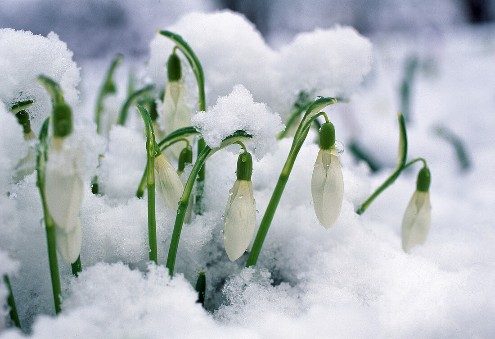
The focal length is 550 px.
What distance is the drooping flower head near (240, 210) from the camera at?

15.5 cm

With the gripper opened to 5 cm, will the snow crust near (238, 119) fit between the fingers?

Yes

Okay, and how long is the drooping flower head near (240, 210)?

3.1 cm

How broad is the drooping flower head near (240, 210)?

0.9 cm

